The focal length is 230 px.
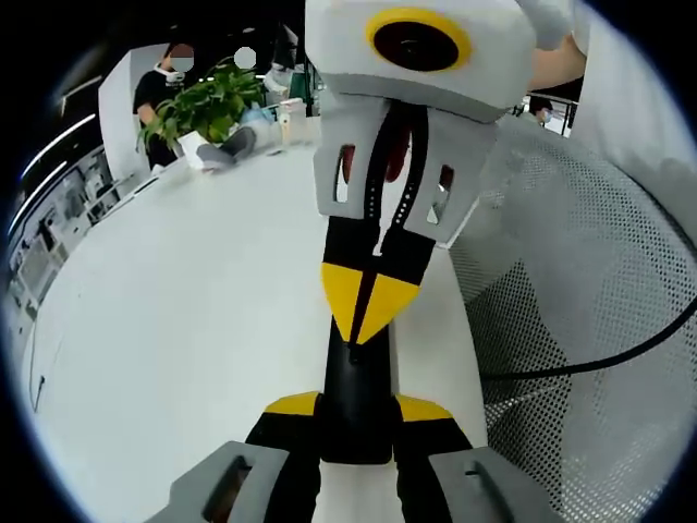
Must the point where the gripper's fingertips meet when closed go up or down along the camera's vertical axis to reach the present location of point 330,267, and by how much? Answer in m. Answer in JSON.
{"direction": "up", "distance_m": 0.057}

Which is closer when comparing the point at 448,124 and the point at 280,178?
the point at 448,124

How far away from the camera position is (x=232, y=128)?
1.436 feet

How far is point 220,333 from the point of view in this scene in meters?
0.15

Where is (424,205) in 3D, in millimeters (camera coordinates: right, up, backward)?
(27, 34, -94)

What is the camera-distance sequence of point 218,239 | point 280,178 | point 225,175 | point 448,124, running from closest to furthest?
point 448,124 < point 218,239 < point 280,178 < point 225,175

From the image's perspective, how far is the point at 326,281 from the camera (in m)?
0.11

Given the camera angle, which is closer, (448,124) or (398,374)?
(448,124)

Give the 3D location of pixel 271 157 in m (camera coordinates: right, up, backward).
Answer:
(-0.221, 0.307, -0.476)

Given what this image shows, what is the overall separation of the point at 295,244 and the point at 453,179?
0.575ft

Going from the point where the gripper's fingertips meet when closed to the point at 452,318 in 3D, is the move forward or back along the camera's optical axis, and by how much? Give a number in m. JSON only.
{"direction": "forward", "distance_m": 0.040}

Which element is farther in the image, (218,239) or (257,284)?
(218,239)

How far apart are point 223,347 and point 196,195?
1.248 feet

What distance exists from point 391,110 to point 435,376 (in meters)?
0.15

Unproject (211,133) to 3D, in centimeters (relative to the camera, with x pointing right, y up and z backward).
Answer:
(-38.9, 38.6, -40.8)

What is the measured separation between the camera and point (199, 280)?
0.19m

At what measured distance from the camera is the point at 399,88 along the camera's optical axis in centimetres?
6.6

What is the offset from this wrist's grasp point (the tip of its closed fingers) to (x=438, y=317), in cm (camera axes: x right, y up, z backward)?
(6.0, 2.4, -4.1)

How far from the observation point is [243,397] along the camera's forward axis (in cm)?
12.1

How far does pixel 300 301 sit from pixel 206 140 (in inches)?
23.18

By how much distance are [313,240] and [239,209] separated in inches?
6.01

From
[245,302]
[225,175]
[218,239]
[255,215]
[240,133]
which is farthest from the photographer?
[240,133]

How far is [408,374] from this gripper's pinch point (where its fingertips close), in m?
0.04

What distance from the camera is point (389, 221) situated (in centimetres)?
25.5

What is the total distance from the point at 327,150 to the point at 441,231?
0.207 ft

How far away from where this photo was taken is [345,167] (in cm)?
9.7

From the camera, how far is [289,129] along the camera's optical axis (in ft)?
1.55
